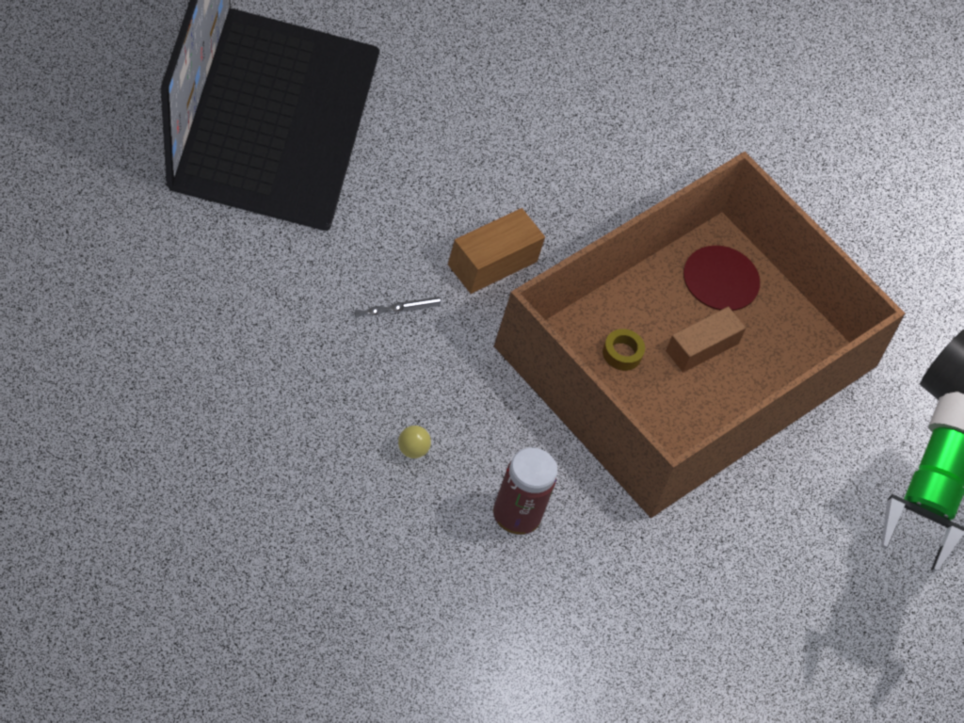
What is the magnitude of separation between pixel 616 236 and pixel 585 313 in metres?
0.121

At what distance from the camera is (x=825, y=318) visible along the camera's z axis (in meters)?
3.615

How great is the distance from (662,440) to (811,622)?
29.5cm

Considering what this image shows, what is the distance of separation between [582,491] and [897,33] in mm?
921

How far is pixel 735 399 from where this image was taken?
11.548 ft

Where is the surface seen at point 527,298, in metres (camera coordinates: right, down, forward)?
(0.056, -0.077, 3.438)

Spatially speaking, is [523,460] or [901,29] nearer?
[523,460]

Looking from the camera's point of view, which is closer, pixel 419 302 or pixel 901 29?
pixel 419 302

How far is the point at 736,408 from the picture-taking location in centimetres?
351.3

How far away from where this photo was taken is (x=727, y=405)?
351.3 cm

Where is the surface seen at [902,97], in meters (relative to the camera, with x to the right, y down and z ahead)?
(0.576, -0.362, 3.854)

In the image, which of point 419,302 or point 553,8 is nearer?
point 419,302

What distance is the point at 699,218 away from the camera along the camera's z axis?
3.644 m

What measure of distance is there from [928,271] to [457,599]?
2.735 ft

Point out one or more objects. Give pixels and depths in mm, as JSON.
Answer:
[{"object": "ball", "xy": [414, 441], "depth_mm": 3361}, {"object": "coaster", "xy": [721, 278], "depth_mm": 3617}]

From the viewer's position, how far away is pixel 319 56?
369.6 cm

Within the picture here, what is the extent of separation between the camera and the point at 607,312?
356.0cm

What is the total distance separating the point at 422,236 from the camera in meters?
3.578
